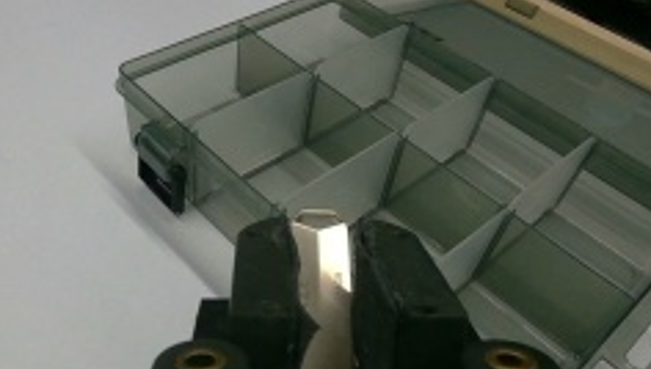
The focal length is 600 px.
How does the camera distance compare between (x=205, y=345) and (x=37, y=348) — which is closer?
(x=205, y=345)

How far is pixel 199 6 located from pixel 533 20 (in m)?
0.204

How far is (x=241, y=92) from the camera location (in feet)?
0.957

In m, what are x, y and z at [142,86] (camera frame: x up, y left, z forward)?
(0.040, 0.076, 0.244)

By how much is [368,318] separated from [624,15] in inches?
74.68

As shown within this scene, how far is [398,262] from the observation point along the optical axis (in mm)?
87

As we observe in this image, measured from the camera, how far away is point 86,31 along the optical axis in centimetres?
32.4

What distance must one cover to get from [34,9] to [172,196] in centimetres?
17.9

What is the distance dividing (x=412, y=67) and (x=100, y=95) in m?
0.151

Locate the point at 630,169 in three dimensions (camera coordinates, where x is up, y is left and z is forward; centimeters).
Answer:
(0.5, -11.7, 24.3)

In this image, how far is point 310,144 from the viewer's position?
27.4 cm

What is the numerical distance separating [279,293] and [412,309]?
1.7 cm

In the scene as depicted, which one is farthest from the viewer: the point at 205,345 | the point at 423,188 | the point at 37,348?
the point at 423,188

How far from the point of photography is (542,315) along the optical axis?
22.2 centimetres

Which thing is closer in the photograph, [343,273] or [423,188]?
[343,273]

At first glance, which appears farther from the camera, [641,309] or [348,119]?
[348,119]

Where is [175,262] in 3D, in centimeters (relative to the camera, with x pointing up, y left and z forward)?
(-3.0, 5.7, 22.3)

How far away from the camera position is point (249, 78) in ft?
0.927

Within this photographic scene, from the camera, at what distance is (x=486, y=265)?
230 mm

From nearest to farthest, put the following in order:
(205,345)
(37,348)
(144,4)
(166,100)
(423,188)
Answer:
1. (205,345)
2. (37,348)
3. (423,188)
4. (166,100)
5. (144,4)

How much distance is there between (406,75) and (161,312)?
168 millimetres

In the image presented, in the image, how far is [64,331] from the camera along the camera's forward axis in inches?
7.68

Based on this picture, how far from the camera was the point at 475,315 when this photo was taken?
224mm
